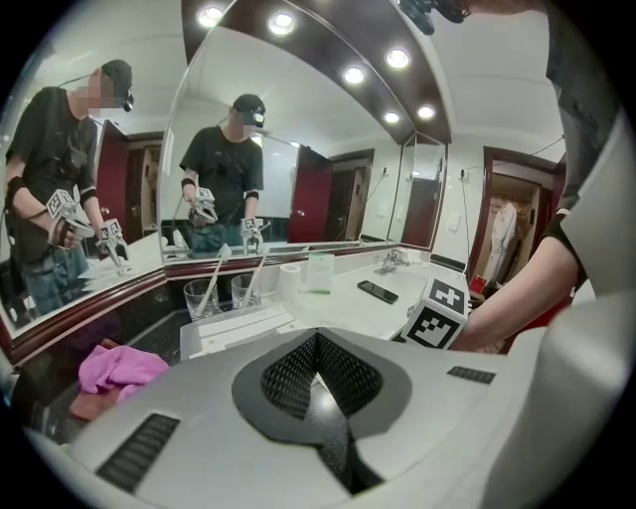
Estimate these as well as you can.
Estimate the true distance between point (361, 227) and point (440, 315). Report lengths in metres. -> That's roughly 1.774 metres.
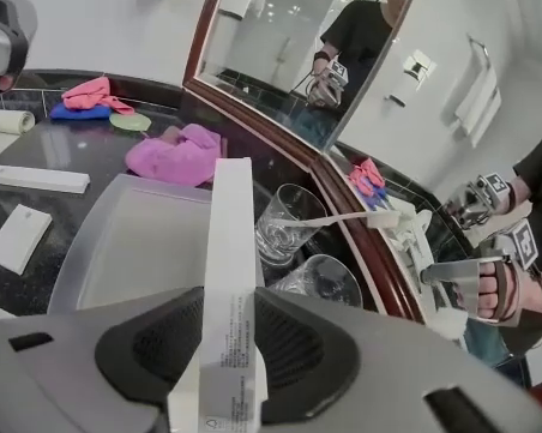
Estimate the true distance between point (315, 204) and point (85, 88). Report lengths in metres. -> That's roughly 0.588 metres.
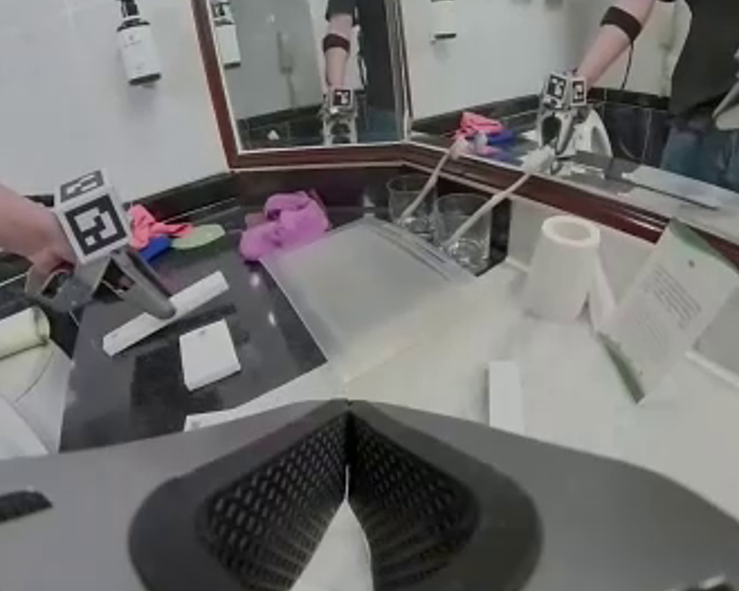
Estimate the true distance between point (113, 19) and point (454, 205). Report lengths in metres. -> That's roughly 0.701 metres.
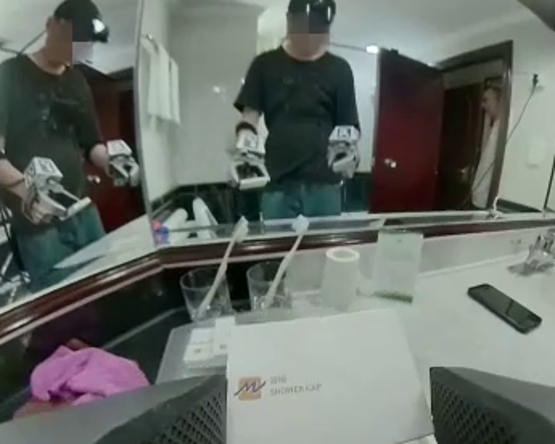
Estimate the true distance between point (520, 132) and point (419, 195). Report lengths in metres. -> That's roughly 0.956 metres.
